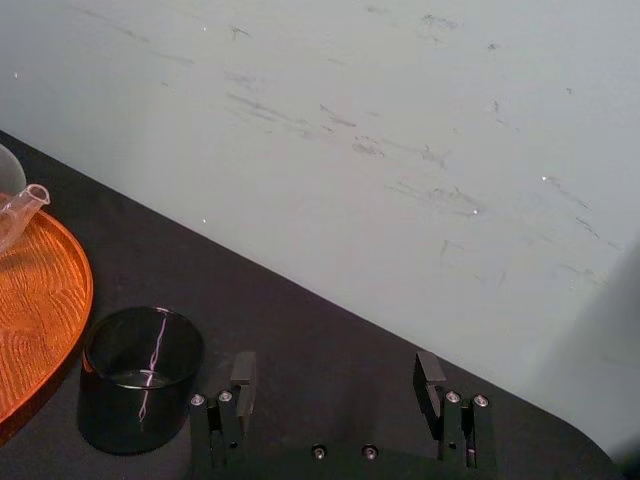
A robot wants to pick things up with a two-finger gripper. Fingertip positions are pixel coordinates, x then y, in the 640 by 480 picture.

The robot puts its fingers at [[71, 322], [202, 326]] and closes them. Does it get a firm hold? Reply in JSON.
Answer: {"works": false, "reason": "slips"}

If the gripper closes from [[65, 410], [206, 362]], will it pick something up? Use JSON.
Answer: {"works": true}

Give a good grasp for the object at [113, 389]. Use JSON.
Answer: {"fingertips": [[59, 373], [213, 384]]}

